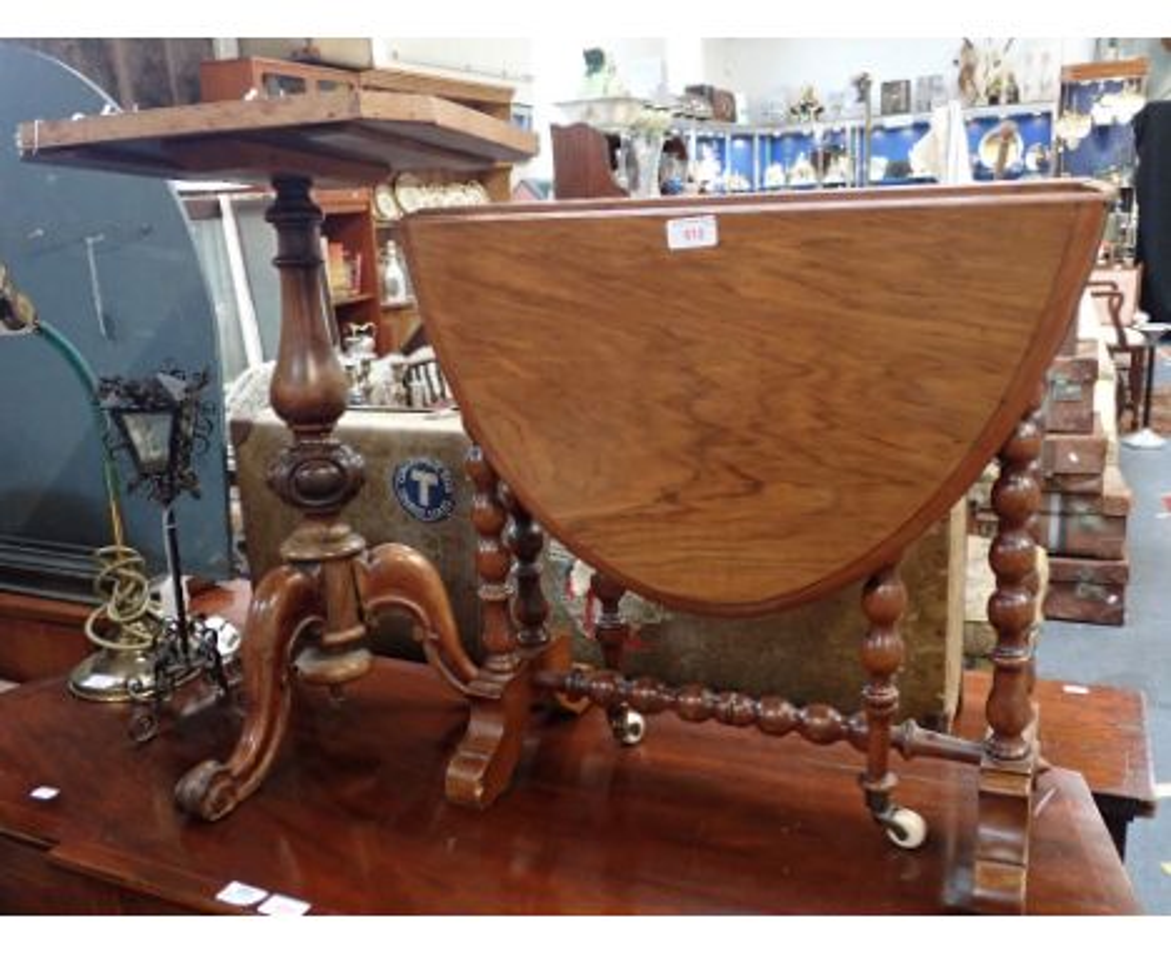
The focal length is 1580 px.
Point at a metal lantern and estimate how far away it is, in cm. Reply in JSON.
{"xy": [166, 476], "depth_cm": 191.1}
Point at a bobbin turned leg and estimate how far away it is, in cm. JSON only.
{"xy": [1009, 679], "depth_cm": 157.0}
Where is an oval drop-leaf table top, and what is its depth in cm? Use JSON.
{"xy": [751, 366], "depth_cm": 155.0}
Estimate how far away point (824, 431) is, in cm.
154.0
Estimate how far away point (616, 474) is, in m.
1.639
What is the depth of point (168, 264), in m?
2.234
